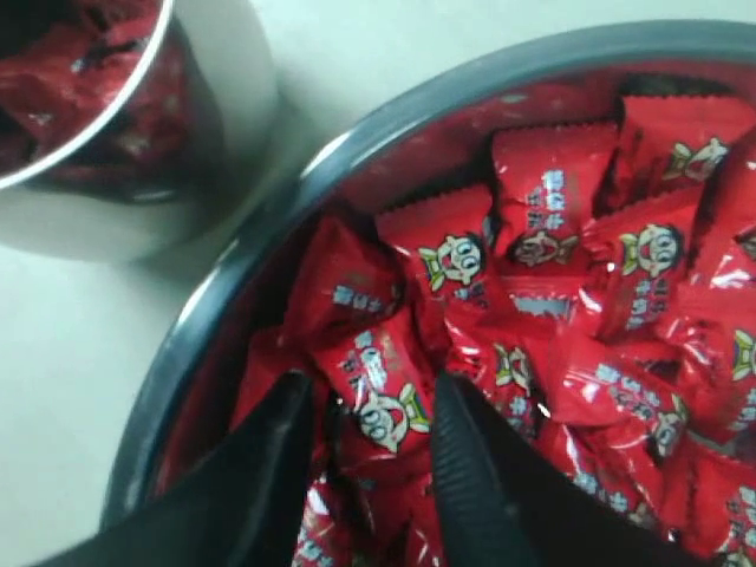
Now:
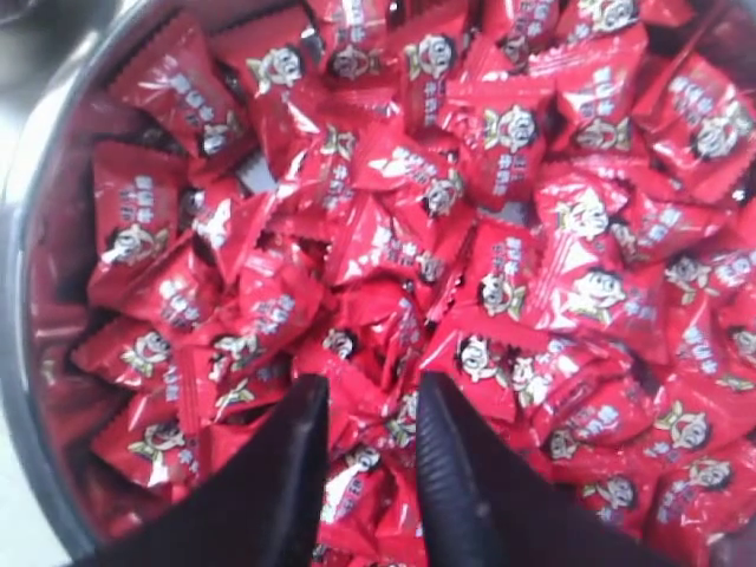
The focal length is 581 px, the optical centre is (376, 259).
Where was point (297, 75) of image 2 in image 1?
[476, 270]
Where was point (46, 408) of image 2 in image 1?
out of view
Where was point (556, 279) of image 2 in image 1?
out of view
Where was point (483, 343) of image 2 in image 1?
out of view
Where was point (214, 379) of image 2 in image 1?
out of view
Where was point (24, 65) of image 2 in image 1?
[158, 246]
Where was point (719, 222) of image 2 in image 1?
out of view
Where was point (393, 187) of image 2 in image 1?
[607, 422]
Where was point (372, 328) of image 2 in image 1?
out of view
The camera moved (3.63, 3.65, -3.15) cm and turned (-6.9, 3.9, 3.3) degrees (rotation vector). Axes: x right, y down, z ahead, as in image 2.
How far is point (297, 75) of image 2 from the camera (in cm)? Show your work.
Match in image 1: (476, 270)
Lens distortion: small
With the camera's turn undone = (476, 270) rotated by (6.9, -3.9, -3.3) degrees = (435, 195)
Disparity in x = 435 − 297 = 138 px
Pixels from centre = 435 − 376 = 59 px
Depth = (focal length × move right − pixels from centre × move ahead) ÷ disparity = (581 × 3.63 − 59 × (-3.15)) ÷ 138 = (2109.03 − (-185.85)) ÷ 138 = 2294.88 ÷ 138 = 16.6 cm
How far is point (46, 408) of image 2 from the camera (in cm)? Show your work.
Match in image 1: out of view, so can't triangulate
Depth ≈ 14.9 cm
